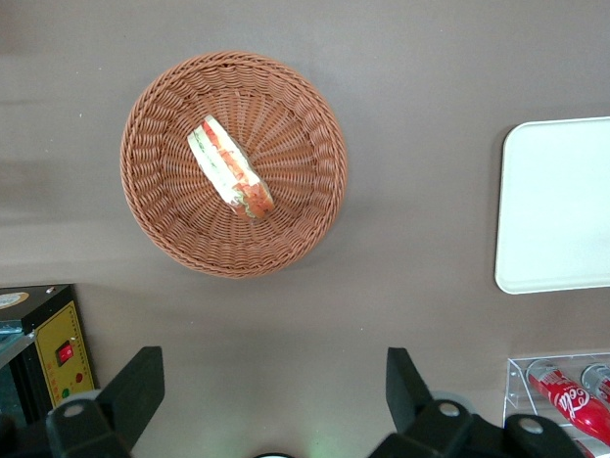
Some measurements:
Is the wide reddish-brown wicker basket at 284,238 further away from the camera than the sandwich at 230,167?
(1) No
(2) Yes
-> (2) Yes
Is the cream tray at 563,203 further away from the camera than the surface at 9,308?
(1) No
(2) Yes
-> (2) Yes
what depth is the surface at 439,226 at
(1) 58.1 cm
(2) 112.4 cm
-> (1) 58.1 cm
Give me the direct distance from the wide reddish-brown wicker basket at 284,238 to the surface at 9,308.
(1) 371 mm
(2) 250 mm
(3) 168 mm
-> (1) 371 mm
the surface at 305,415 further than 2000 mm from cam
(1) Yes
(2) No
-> (2) No
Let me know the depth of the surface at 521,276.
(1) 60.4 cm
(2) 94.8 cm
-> (1) 60.4 cm
